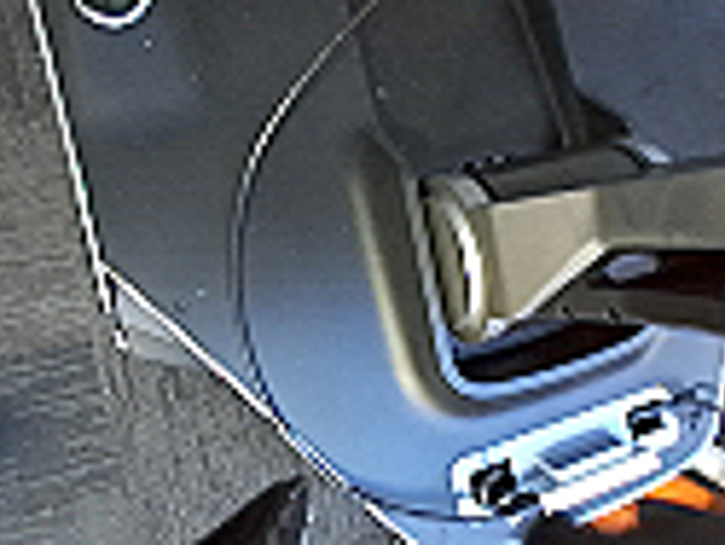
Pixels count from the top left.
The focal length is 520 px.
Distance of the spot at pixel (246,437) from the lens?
Estimated at 69.7 centimeters.
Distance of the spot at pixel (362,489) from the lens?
Estimated at 39.9 centimeters.
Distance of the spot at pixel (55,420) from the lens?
Estimated at 62.8 centimeters.
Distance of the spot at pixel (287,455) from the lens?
Estimated at 71.3 centimeters.
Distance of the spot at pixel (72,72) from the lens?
Estimated at 37.1 centimeters.
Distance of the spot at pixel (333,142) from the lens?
Estimated at 41.3 centimeters.
